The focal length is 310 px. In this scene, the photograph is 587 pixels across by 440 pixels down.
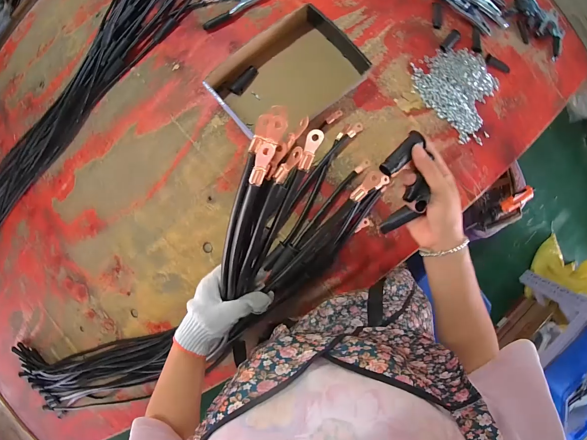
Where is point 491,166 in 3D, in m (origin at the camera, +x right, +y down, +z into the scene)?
(0.404, -0.113, 0.527)

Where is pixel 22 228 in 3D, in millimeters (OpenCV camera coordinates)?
(-714, 11, 580)

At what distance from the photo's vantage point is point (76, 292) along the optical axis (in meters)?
0.588

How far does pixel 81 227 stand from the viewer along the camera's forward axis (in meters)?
0.572

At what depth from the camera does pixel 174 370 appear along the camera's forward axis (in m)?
0.349

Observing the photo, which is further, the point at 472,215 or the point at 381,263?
the point at 472,215

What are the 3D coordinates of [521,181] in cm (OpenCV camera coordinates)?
(77.3, -13.8, 82.0)

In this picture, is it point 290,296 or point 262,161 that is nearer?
point 262,161

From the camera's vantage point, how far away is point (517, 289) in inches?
56.10

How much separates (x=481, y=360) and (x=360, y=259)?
0.297 m

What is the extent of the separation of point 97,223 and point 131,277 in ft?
0.466

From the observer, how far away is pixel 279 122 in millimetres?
241

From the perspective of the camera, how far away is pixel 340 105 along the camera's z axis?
52.9 cm

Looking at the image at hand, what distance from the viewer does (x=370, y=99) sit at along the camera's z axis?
52.7 cm

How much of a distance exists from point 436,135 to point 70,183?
777 mm

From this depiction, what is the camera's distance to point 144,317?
1.911 ft

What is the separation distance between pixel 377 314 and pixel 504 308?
178.5cm

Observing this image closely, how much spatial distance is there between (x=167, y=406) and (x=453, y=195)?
0.445m

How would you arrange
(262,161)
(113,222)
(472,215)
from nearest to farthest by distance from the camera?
(262,161), (113,222), (472,215)

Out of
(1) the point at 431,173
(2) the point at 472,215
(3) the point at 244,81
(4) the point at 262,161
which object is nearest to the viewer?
(4) the point at 262,161

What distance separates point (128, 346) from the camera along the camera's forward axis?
58.6 cm

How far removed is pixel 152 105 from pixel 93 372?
661 millimetres

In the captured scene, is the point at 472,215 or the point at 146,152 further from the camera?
the point at 472,215
